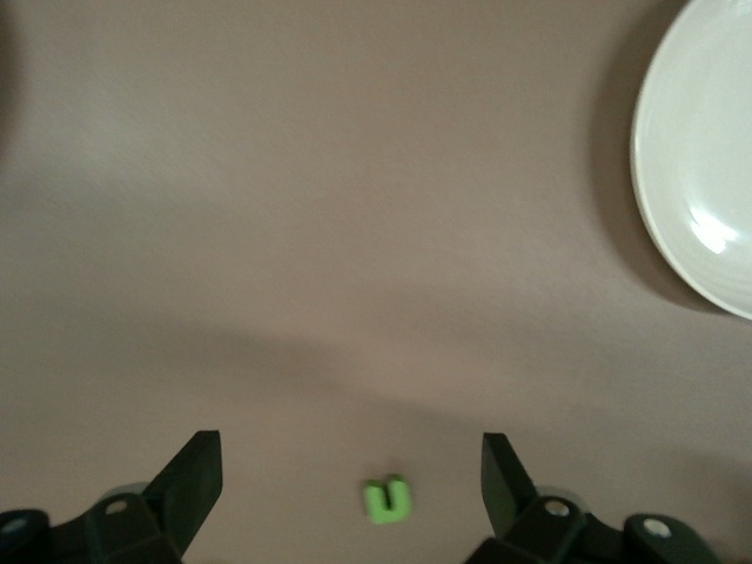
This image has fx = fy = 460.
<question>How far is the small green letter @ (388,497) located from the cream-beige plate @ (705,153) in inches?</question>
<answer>My estimate is 10.3 in.</answer>
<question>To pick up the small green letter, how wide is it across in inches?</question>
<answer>I'd put it at 1.0 in.</answer>
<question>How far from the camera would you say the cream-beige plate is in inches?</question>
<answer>About 9.6 in from the camera.</answer>
